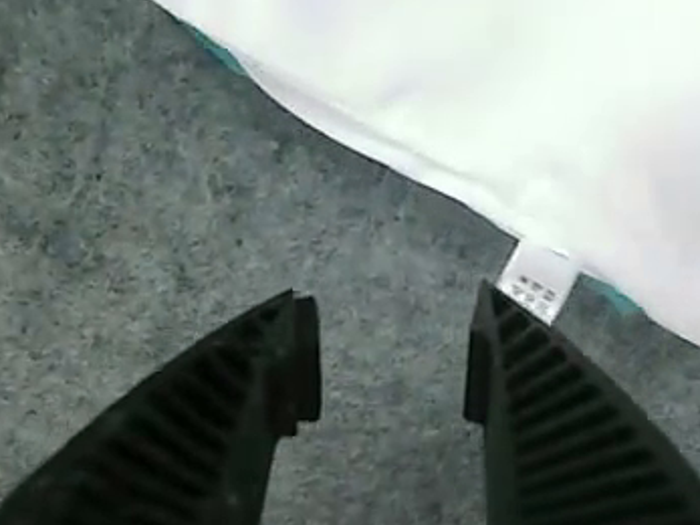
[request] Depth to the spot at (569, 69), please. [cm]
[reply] 18.4 cm
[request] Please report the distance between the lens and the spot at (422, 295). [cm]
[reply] 25.6 cm
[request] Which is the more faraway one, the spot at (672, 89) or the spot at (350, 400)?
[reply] the spot at (350, 400)
